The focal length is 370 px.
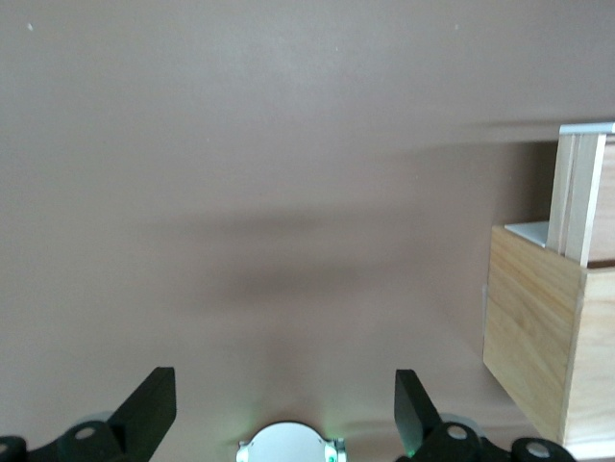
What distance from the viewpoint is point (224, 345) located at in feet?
2.046

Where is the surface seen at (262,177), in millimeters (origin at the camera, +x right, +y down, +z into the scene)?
(-70, -84, 545)

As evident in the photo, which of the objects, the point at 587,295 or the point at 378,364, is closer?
the point at 587,295

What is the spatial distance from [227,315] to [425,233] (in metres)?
0.344

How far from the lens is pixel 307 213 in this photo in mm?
565

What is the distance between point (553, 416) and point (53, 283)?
0.736 meters

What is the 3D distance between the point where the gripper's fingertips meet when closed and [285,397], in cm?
54.9

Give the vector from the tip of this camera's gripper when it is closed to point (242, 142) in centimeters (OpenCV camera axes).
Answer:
(-8.6, -19.3, 36.5)

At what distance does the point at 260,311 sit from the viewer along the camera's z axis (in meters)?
0.609

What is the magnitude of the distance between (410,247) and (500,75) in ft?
0.905

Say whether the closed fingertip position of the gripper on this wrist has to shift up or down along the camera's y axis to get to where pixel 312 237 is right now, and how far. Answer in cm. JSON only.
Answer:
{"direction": "up", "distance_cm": 5.9}

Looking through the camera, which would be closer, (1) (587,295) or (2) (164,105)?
(1) (587,295)

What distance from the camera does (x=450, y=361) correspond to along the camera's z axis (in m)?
0.657

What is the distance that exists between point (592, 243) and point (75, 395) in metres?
0.812

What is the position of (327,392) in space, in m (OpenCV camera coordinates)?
(0.030, 0.280, 0.662)

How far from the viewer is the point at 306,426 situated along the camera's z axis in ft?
2.222

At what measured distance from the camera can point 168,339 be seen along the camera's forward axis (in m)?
0.616

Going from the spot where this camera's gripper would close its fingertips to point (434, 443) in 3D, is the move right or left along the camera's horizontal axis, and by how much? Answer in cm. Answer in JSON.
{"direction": "right", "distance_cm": 4.4}

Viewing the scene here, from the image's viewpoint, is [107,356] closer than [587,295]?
No

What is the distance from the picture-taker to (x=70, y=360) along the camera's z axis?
621 millimetres

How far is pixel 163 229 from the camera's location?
561mm

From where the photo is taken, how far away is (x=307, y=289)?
0.602 metres

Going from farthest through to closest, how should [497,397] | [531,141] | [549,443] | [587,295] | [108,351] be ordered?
1. [497,397]
2. [108,351]
3. [531,141]
4. [587,295]
5. [549,443]

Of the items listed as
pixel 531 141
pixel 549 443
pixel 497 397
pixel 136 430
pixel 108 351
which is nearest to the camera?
pixel 549 443

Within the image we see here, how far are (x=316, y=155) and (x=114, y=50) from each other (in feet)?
0.986

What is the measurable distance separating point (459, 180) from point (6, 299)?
28.72 inches

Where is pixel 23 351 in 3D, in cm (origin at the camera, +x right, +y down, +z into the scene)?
(-47.5, 19.3, 61.1)
